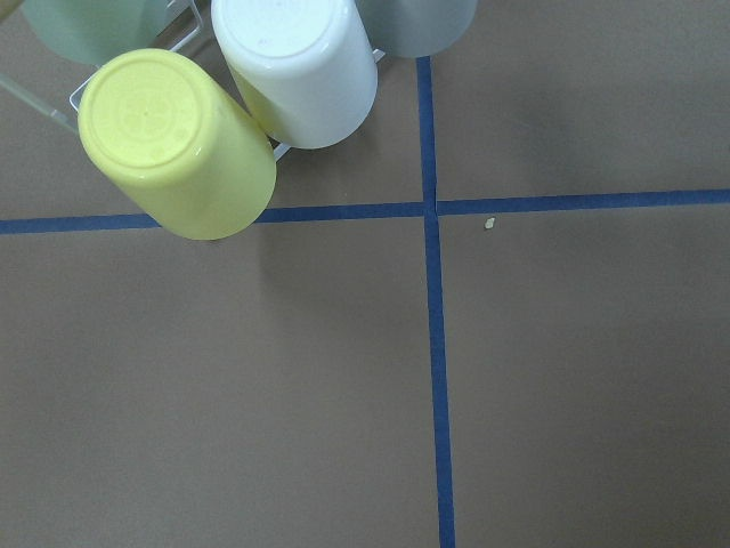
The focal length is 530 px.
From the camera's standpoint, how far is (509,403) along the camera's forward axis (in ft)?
1.133

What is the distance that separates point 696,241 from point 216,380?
0.332m

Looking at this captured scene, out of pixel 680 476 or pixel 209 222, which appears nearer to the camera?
pixel 209 222

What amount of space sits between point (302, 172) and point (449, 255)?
0.376 ft

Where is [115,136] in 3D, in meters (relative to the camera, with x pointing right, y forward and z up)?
(-0.097, 0.205, 0.054)

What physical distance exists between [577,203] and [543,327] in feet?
0.282

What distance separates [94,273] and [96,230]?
0.098 ft

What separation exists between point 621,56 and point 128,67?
31.8 centimetres

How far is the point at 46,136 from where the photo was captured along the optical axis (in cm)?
37.2

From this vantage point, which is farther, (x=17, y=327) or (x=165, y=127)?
(x=17, y=327)

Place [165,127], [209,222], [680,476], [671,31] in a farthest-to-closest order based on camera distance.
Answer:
[671,31]
[680,476]
[209,222]
[165,127]

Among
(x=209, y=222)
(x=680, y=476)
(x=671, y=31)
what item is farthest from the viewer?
(x=671, y=31)

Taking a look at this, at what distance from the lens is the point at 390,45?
0.285m

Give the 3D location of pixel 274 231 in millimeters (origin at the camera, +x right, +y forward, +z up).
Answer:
(-62, 360, 31)

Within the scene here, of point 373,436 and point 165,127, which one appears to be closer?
point 165,127

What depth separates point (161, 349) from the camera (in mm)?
355

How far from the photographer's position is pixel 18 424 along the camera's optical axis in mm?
354

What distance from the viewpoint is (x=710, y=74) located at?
1.183ft

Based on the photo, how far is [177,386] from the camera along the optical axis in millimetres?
353

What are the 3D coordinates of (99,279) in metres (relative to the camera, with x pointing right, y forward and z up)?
(-0.181, 0.361, -0.001)

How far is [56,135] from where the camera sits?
1.220 ft

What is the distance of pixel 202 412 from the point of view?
13.80 inches

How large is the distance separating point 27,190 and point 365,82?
0.855 ft
